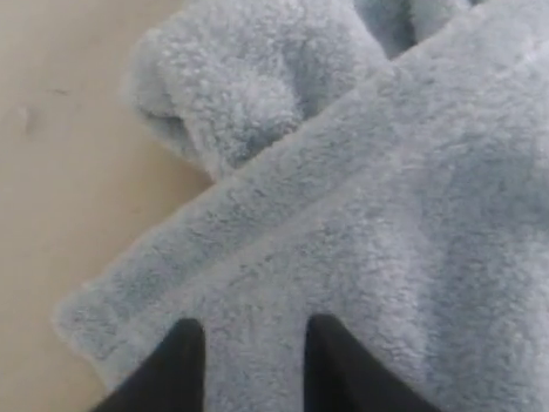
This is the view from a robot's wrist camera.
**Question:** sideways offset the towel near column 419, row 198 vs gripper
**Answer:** 4.5 centimetres to the right

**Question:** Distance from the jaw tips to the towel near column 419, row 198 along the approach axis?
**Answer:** 5.6 centimetres

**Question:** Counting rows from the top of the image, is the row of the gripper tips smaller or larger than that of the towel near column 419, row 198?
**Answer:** larger

